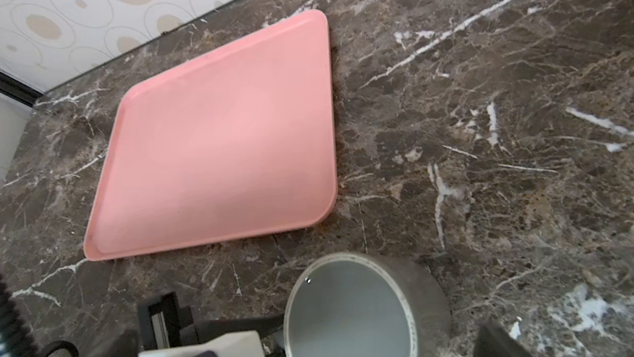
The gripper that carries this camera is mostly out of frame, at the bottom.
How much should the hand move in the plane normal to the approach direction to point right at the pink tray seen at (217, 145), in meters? left 0.108 meters, down 0.115 meters
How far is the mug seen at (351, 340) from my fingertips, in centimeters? about 11.0 centimeters
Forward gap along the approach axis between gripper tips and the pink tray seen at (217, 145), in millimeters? about 341 millimeters
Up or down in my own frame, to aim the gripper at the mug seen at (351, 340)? down
